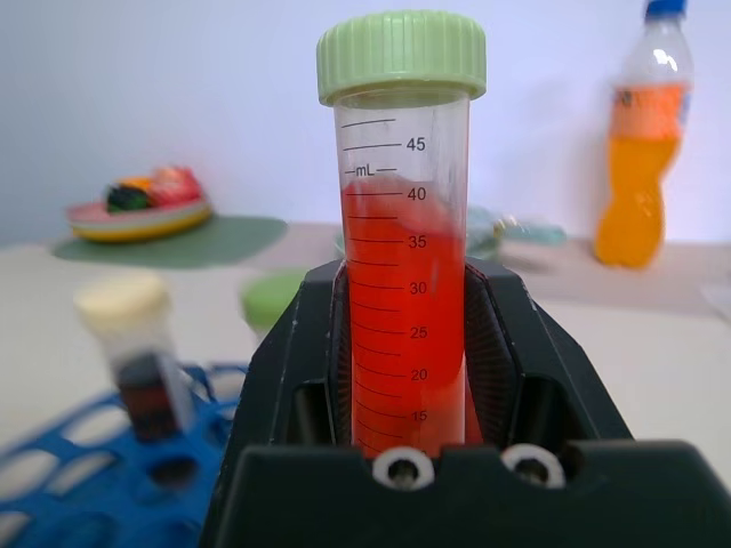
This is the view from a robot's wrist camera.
The actual distance between pixel (402, 376) and the red test tube at pixel (403, 171) is close to 4 centimetres.
In camera coordinates, pixel (529, 355) has a depth of 7 centimetres.
The depth of pixel (624, 265) minus the depth of the red test tube at pixel (403, 171) comes out to 37 centimetres.
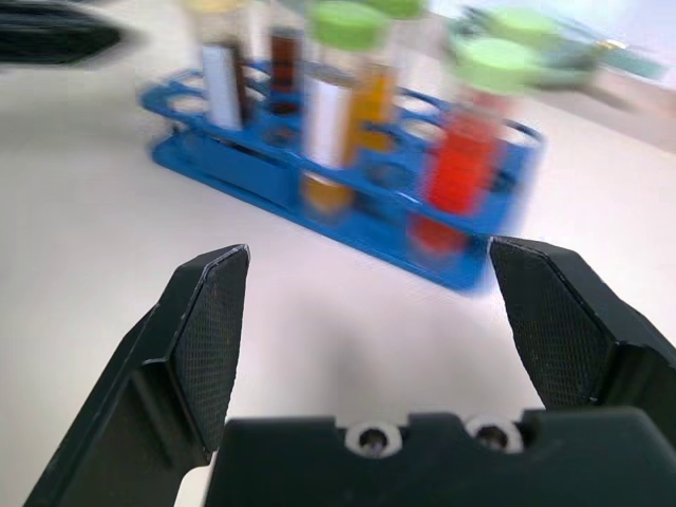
The actual distance between pixel (362, 322) and pixel (205, 118) is close to 15 centimetres.
In camera coordinates, pixel (314, 58) has a depth of 18 centimetres.
The depth of pixel (362, 322) minus the depth of pixel (218, 382) comes out to 12 centimetres.
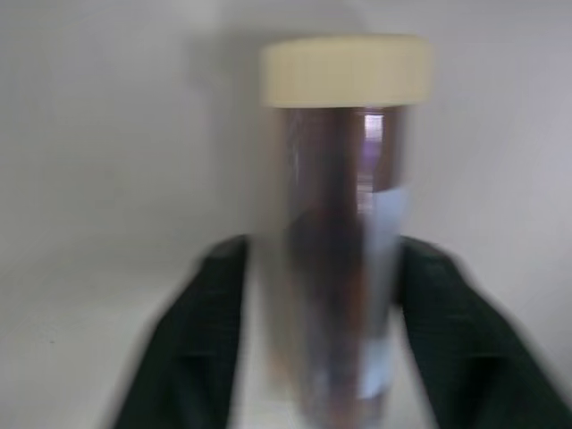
The actual distance between the tube at pixel (337, 269) and pixel (188, 47) is close to 7 centimetres.
In camera coordinates, the tube at pixel (337, 269) has a depth of 8 centimetres.
The depth of pixel (206, 128) minus the depth of pixel (316, 246) comes out to 2 centimetres.
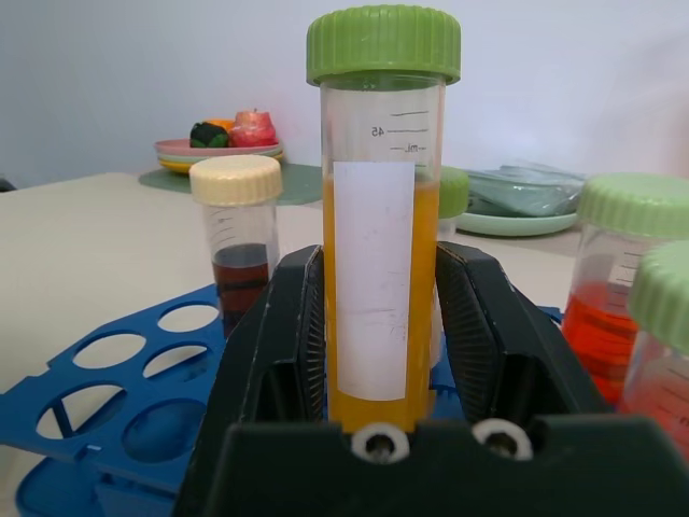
The actual distance between pixel (314, 461) and the green cap at pixel (384, 45) is close to 7 centimetres.
In camera coordinates, the green cap at pixel (384, 45) has a depth of 8 centimetres.
The depth of pixel (120, 380) minus the depth of pixel (314, 461) comes out to 10 centimetres.
